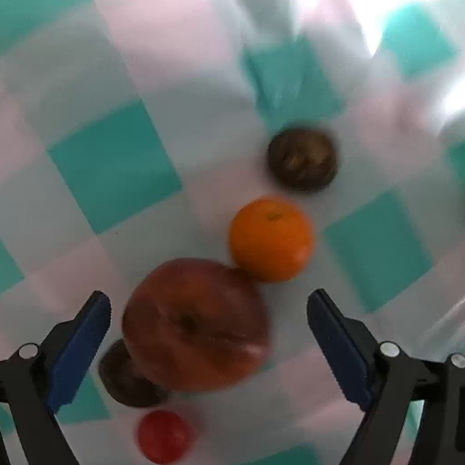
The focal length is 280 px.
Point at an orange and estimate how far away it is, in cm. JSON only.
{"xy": [271, 238], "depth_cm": 11.8}
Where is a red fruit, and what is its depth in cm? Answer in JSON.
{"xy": [165, 438], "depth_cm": 11.5}
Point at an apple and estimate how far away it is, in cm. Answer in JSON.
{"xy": [194, 323], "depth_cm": 9.7}
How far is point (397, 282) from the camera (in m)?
0.13
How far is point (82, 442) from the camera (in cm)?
13.9
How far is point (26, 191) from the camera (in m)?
0.12
